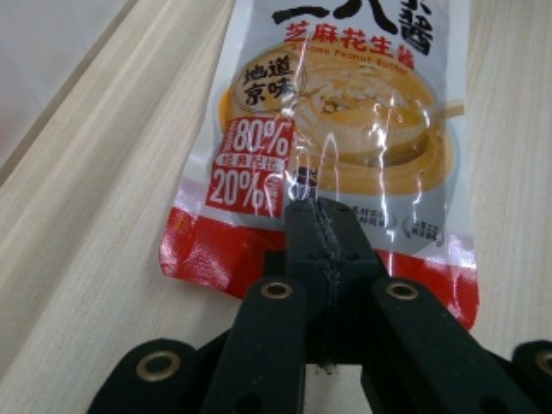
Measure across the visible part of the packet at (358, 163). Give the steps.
Physical size ~ 9.1 cm
Edges: (187, 163), (459, 163)
Size in pixels = 459 - 187 = 272 px
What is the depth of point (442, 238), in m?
0.114
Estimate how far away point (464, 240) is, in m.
0.118
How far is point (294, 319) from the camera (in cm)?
6.1
